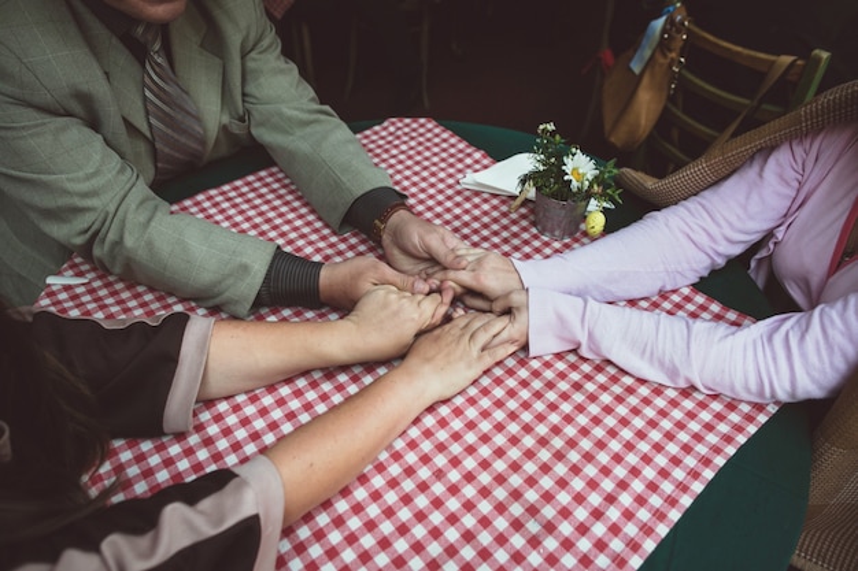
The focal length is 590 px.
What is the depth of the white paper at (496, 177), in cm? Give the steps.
Edge pixels: (461, 187), (533, 159)
True span ~ 19.1 cm
Span in pixels = sqrt((533 - 461)**2 + (187 - 159)**2) = 77 px
Depth = focal length * true span / span in pixels = 590 * 19.1 / 77 = 146.4 cm
